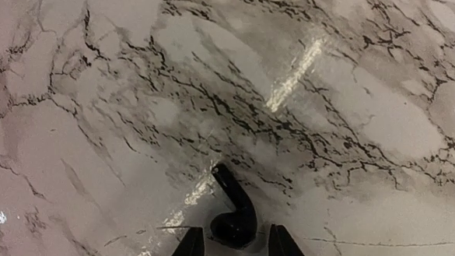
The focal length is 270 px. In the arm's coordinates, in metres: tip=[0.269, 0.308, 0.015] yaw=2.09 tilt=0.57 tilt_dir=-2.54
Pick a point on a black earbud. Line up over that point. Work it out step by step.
Black earbud: at (233, 229)
Where the gripper would land: (237, 238)
Offset right in the image ~ -0.001 m
Offset up in the image ~ 0.004 m
Image right, in the arm's axes = (cos(yaw), sin(yaw)) = (cos(2.09), sin(2.09)) = (-0.496, 0.868)
Image up, in the arm's axes = (-sin(yaw), cos(yaw)) = (-0.868, -0.496)
Move = offset right * image right + offset up * image up = -0.001 * (-0.496, 0.868) + 0.004 * (-0.868, -0.496) = (-0.003, -0.003) m
Target = tip + move = (0.269, 0.308) + (-0.003, -0.003) = (0.266, 0.305) m
Distance to move = sqrt((-0.003)**2 + (-0.003)**2) = 0.004 m
Already lined up (within 0.02 m)? 0.004 < 0.02, so yes
